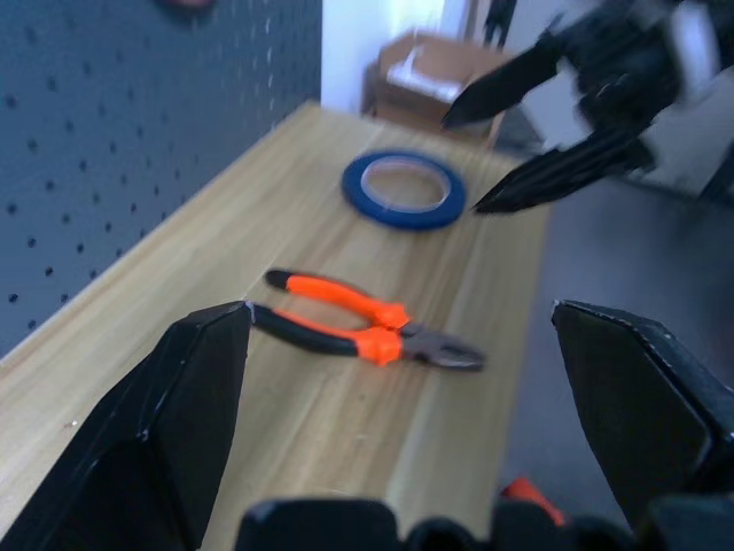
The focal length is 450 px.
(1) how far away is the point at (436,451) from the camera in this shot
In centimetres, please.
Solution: 24.9 cm
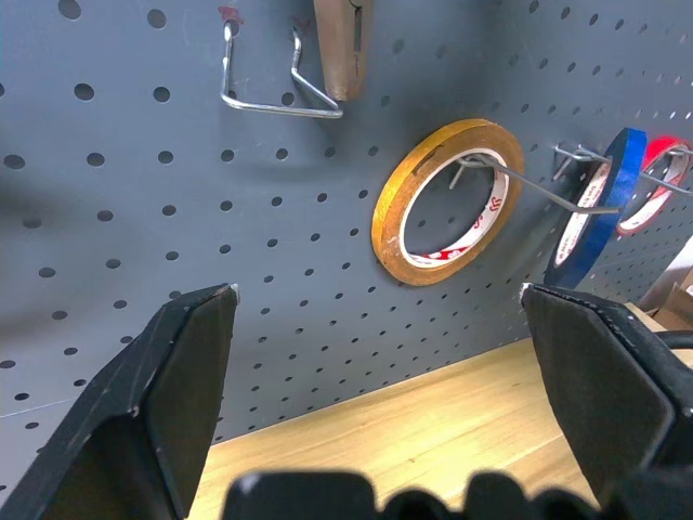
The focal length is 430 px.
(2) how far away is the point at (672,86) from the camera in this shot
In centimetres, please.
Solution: 29.9 cm
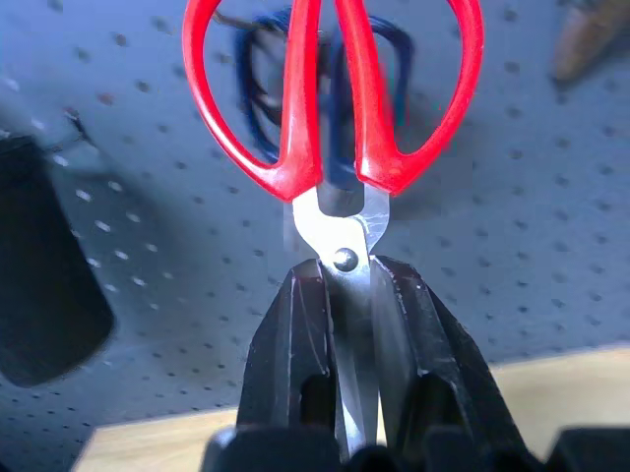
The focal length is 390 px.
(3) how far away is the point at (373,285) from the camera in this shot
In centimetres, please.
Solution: 9.6 cm
